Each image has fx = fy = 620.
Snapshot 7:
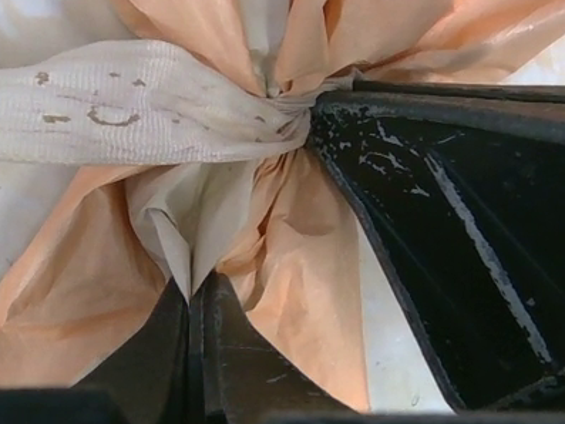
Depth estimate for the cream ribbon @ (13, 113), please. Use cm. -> roughly 12.7cm
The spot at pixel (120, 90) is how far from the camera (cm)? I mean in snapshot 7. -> roughly 12.7cm
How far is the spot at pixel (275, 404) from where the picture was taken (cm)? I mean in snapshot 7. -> roughly 7.6cm
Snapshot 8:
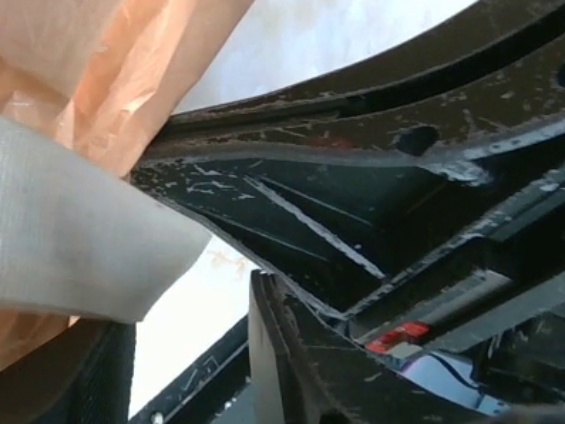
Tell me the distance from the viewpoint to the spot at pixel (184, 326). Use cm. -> roughly 26.7cm
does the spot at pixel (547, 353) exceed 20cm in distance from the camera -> yes
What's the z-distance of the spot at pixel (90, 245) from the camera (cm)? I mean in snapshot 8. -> roughly 10.6cm
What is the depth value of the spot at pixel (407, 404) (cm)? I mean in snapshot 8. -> roughly 7.7cm
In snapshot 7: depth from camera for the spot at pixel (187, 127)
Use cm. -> roughly 13.1cm
